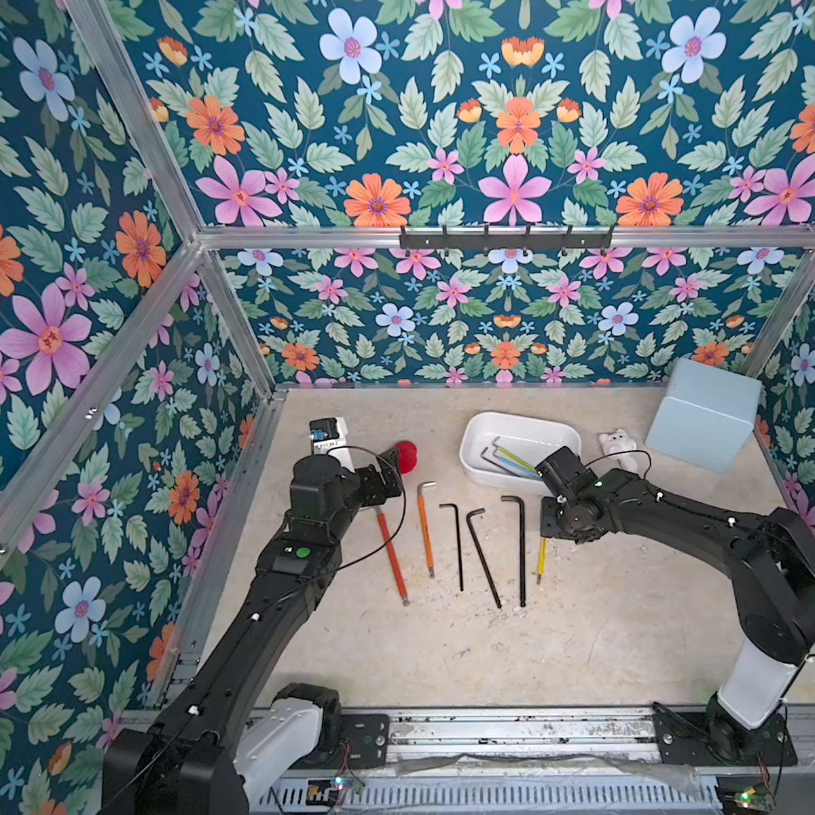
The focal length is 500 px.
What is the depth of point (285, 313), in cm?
110.2
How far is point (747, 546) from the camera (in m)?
0.501
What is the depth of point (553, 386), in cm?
125.6
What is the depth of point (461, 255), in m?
1.000
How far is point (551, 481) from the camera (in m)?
0.758
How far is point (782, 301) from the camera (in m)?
1.062
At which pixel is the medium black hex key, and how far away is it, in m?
(481, 553), 0.952 m
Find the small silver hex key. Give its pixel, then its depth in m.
(482, 454), 1.096 m
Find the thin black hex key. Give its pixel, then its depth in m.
(441, 504), 1.017 m
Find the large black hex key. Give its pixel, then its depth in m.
(523, 580), 0.912 m
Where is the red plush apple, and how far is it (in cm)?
(405, 449), 109.6 cm
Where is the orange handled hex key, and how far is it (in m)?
(428, 483), 1.050 m
